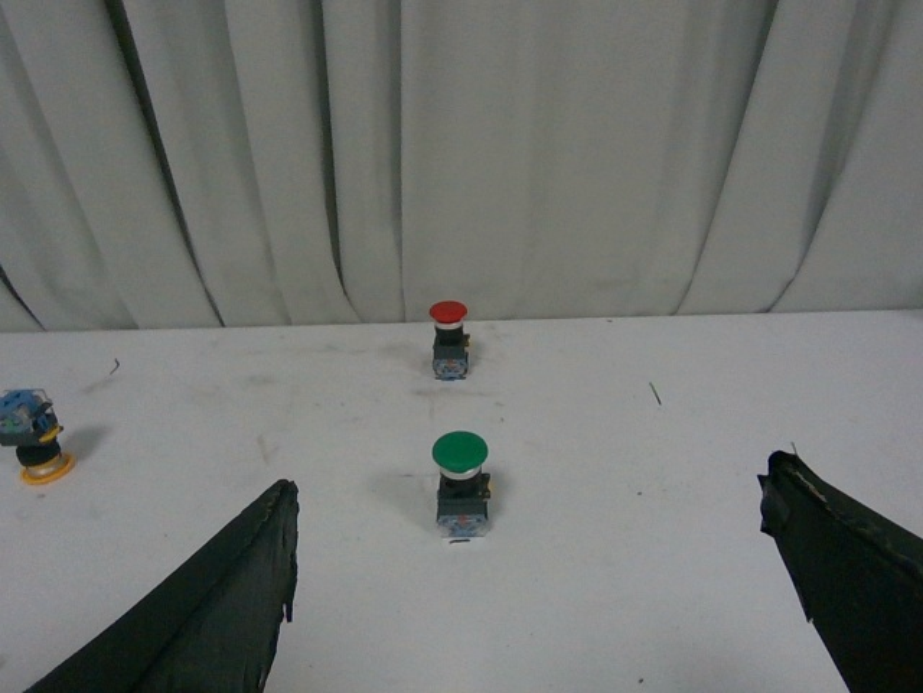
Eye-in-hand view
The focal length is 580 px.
Q: how wide the green button at (459,451) is?
1. 4 cm 2. 7 cm 3. 14 cm
A: 1. 4 cm
Q: How far away from the viewer does the red button at (447,311) sit?
1. 57 cm 2. 29 cm
A: 1. 57 cm
Q: How far from the camera would you say the green button at (459,451) is?
1. 74 cm 2. 38 cm
A: 2. 38 cm
